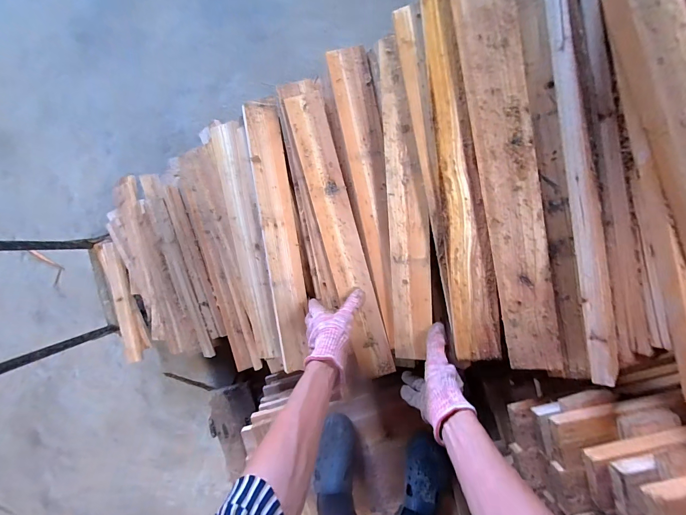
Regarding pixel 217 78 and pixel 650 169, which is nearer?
pixel 650 169

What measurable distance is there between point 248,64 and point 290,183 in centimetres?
133.3

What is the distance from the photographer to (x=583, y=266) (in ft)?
1.130

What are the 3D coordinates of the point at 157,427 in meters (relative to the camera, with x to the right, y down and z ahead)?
(-0.926, 0.850, 1.540)

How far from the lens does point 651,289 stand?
34.1 cm

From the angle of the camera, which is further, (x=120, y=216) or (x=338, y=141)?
(x=120, y=216)

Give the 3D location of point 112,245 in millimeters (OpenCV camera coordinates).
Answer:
(-962, -51, 1283)

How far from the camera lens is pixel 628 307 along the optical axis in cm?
36.3

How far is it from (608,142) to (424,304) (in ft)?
0.998

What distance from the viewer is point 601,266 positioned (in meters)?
0.348

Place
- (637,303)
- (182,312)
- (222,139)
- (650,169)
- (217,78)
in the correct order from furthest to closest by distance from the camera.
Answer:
1. (217,78)
2. (182,312)
3. (222,139)
4. (637,303)
5. (650,169)

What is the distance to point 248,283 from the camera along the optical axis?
65.0cm

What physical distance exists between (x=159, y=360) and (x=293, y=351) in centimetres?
121.0

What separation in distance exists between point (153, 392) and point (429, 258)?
1611 millimetres

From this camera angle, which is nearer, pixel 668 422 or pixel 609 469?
pixel 609 469

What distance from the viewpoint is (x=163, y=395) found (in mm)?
1514

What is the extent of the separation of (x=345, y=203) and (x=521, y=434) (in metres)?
0.453

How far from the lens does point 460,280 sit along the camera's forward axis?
1.427ft

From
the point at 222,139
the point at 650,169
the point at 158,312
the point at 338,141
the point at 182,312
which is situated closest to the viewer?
the point at 650,169

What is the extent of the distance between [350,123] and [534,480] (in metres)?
0.616

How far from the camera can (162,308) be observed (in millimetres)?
1111

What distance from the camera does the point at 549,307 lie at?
15.53 inches

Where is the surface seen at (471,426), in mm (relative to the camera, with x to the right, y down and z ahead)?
(153, 200, 365)
